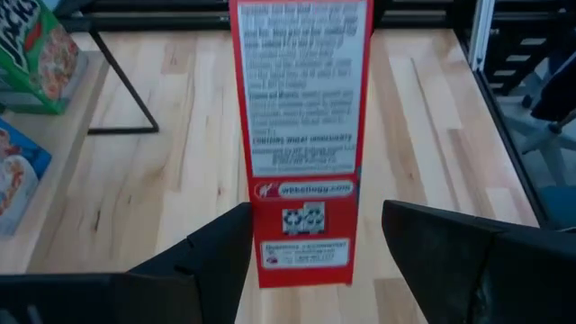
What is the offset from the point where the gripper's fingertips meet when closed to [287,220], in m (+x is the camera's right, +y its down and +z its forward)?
(-0.011, 0.002, 0.002)

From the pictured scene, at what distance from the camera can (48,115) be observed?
26.5 centimetres

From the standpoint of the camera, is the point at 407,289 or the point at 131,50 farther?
the point at 131,50

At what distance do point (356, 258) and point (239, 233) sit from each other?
0.301m

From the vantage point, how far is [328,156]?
10.1 centimetres

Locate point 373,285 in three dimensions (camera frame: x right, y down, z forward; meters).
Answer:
(0.097, 0.142, 0.343)

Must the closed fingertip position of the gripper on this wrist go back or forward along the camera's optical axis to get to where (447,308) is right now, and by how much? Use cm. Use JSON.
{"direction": "back", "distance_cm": 4.0}

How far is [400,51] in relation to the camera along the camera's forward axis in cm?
53.0

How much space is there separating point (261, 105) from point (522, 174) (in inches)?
18.44

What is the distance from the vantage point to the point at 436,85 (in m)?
0.493

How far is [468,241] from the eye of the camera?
0.212 ft

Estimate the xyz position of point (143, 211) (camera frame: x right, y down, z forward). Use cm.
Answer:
(-19.2, 6.0, 37.8)

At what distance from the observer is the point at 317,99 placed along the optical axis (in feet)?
0.305

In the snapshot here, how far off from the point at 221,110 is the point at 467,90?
1.345 ft

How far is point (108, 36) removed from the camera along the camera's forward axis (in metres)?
0.532

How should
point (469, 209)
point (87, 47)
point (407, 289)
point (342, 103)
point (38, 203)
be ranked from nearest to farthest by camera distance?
1. point (342, 103)
2. point (38, 203)
3. point (407, 289)
4. point (469, 209)
5. point (87, 47)

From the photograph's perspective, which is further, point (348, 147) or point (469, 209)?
point (469, 209)

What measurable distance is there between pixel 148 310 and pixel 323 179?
7.1 centimetres

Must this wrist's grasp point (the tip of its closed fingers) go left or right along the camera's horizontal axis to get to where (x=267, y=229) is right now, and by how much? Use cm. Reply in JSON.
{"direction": "left", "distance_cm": 1.9}

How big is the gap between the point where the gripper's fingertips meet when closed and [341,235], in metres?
0.015

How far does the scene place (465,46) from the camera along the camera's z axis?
0.538 m

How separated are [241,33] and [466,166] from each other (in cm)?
43.2

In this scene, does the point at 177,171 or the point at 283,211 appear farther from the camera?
the point at 177,171

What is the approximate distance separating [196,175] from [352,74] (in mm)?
350

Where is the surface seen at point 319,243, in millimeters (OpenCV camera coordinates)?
(12, 32, 117)

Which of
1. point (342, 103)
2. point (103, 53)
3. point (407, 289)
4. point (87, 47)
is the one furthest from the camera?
point (87, 47)

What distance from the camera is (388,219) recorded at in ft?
0.328
